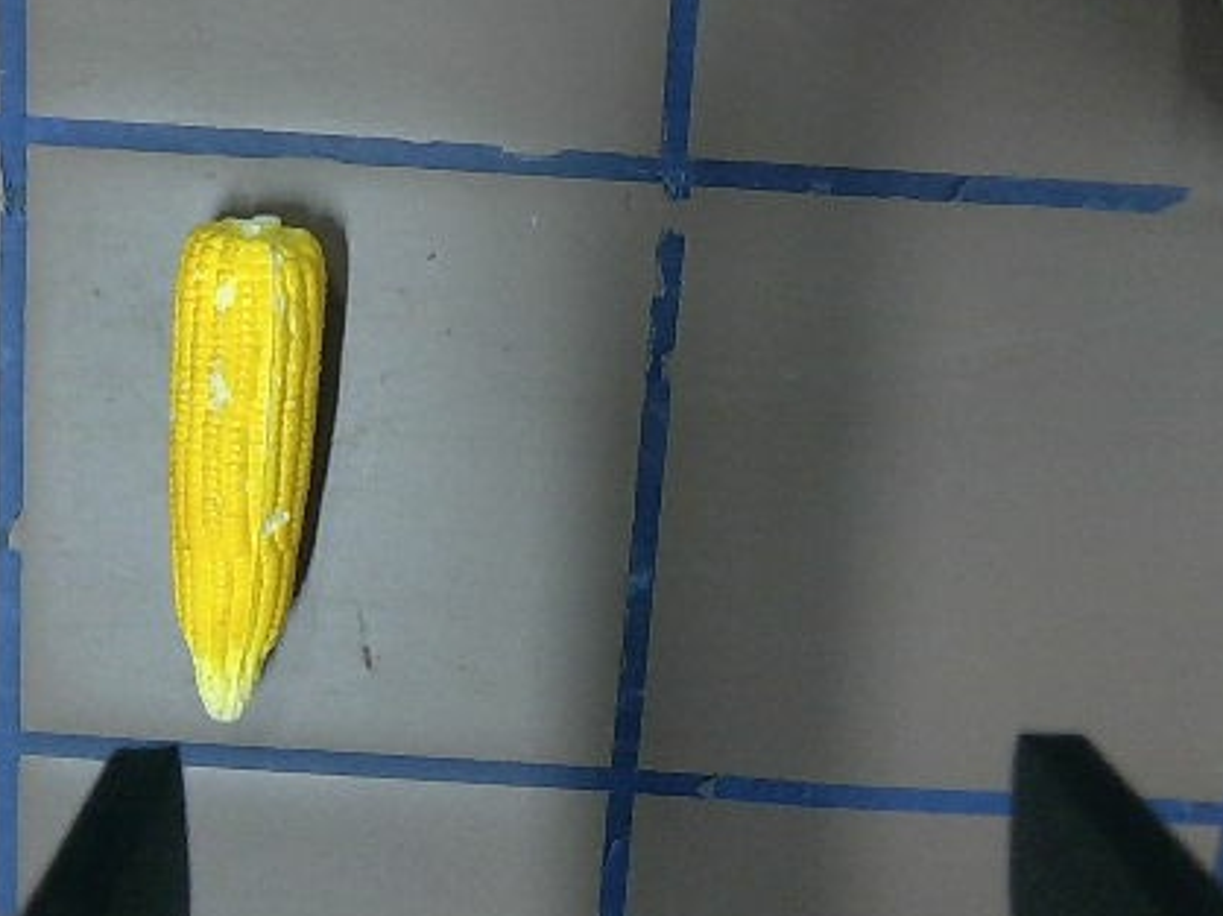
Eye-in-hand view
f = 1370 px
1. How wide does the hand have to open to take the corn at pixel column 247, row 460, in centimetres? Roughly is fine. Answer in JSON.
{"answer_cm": 5}
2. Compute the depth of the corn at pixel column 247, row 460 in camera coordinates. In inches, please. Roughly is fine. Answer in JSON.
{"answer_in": 18}
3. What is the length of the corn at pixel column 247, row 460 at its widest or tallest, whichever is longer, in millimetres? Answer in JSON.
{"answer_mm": 178}
